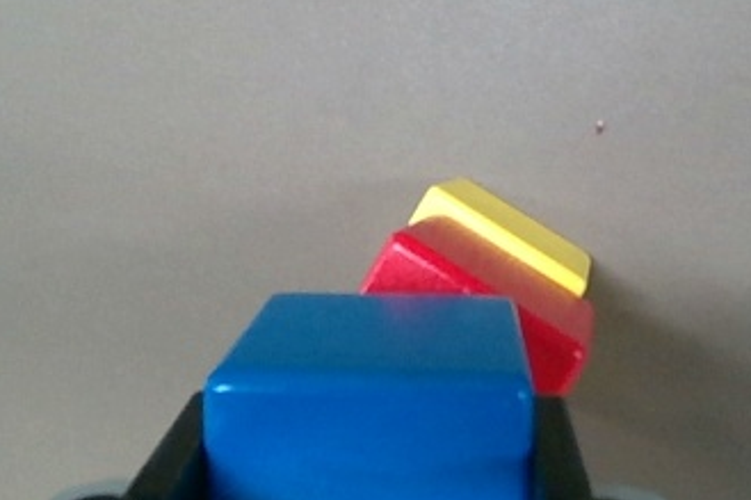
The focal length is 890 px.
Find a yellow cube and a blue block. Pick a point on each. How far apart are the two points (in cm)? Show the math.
Yellow cube: pixel (459, 199), depth ≈ 24.6 cm
Blue block: pixel (368, 421), depth ≈ 12.7 cm
Offset across the image ≈ 2.7 cm
Depth offset = 24.6 − 12.7 = 11.9 cm
Straight-line distance = √(offset across the image² + depth offset²) = √(2.7² + 11.9²) = 12.2 cm
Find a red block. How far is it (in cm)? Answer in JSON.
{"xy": [432, 256], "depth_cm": 19.4}
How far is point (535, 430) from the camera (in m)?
0.138
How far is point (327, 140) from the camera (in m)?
0.299
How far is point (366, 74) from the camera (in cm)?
29.6
